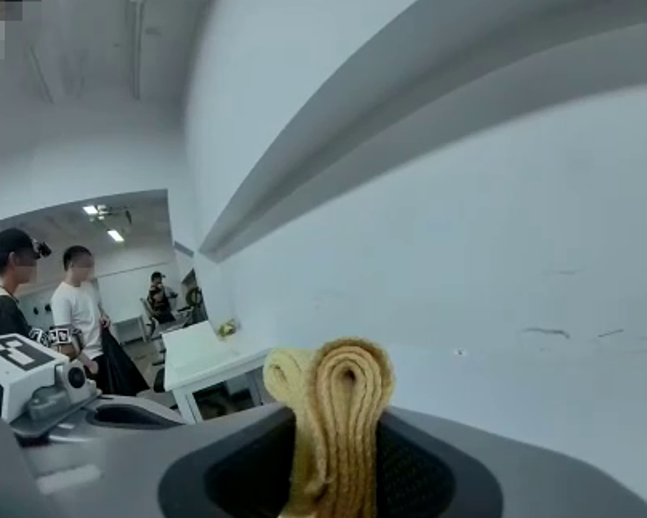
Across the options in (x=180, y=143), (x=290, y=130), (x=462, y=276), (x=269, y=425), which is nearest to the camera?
(x=269, y=425)

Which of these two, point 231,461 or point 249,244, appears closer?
point 231,461

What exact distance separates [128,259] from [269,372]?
6620 mm

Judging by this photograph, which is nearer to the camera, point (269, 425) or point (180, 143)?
point (269, 425)

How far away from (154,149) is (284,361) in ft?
9.117

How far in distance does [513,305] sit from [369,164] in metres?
0.445

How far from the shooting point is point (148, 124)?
79.21 inches

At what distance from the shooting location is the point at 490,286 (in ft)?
1.226

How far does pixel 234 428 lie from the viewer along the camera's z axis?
0.066 metres

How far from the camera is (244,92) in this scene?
766 mm

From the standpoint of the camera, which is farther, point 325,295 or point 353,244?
point 325,295

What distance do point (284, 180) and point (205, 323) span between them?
1144 mm

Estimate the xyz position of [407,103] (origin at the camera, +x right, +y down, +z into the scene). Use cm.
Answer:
(17.4, -33.8, 46.6)

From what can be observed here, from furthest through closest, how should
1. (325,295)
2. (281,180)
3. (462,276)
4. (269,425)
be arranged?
(281,180) > (325,295) > (462,276) > (269,425)

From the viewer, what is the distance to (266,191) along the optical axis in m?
1.014

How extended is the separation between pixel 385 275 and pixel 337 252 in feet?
0.638

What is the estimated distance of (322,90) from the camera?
1.486 feet

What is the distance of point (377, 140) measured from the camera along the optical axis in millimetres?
549

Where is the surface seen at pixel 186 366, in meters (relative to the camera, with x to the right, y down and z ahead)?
(-0.710, 0.531, 1.076)

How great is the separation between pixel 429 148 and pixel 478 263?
0.245 m

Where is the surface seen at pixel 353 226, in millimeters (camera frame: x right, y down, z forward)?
(80, -88, 658)

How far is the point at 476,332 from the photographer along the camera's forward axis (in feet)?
1.305

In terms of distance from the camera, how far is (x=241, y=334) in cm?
171.8
